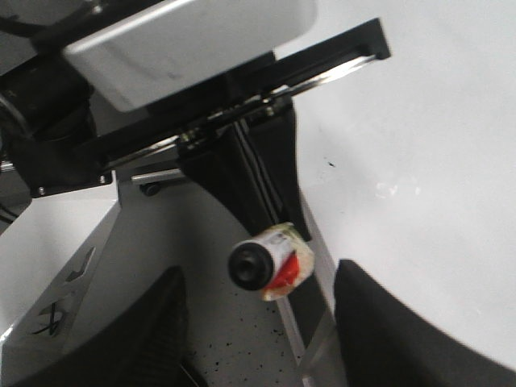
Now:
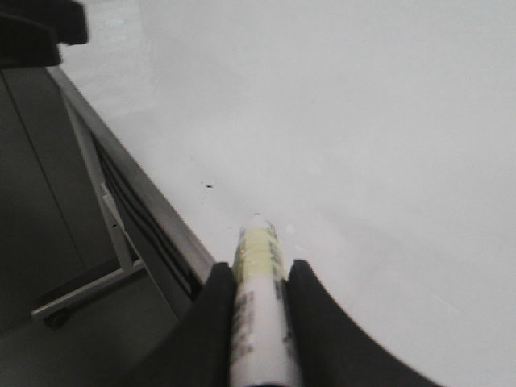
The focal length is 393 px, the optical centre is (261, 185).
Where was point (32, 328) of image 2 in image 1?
[130, 190]
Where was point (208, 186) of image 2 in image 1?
[330, 164]
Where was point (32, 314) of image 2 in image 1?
[132, 178]
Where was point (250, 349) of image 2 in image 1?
moved
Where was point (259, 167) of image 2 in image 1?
[386, 165]
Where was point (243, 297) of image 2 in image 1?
moved
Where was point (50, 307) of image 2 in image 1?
[147, 178]
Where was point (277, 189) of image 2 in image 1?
[399, 195]
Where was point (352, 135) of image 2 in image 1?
[498, 174]
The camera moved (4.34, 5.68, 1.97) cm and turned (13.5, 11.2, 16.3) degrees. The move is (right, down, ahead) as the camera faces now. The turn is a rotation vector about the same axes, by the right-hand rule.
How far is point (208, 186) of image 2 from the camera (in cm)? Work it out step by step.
In image 1: (330, 164)
Lens distortion: small
With the camera's turn undone = (330, 164) rotated by (-13.5, -11.2, -16.3) degrees = (258, 248)
Shift in y = 248 - 186 = 62 px
Pixels from centre = 248 - 185 = 63 px
Depth = (focal length × move down - pixels from centre × move ahead) / shift = (393 × 5.68 - 63 × 1.97) / 62 = (2232.24 - 124.11) / 62 = 2108.13 / 62 = 34.0 cm
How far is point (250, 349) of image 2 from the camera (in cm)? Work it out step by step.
In image 1: it moved, so can't triangulate
Estimated depth ≈ 7.4 cm
